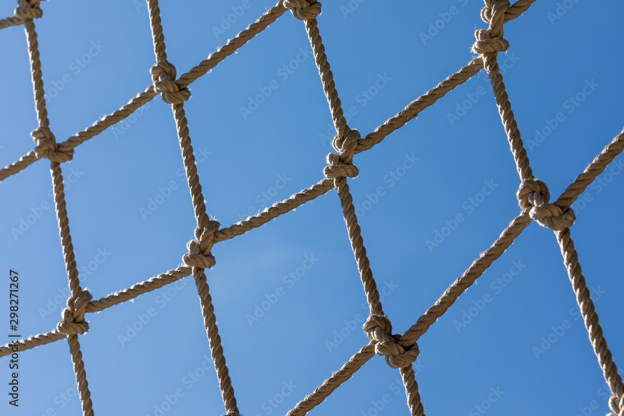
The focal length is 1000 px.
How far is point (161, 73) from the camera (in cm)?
114.7
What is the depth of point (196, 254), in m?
1.073
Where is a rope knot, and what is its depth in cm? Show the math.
Pixel: (389, 342)
Opposite edges: (367, 319), (410, 365)
Apparent size = sqrt((410 - 367)^2 + (365 - 319)^2) = 63 px
Actual size: about 5.8 cm
Distance from the camera = focal length * actual size / apparent size = 1000 * 5.8 / 63 = 92.1 cm
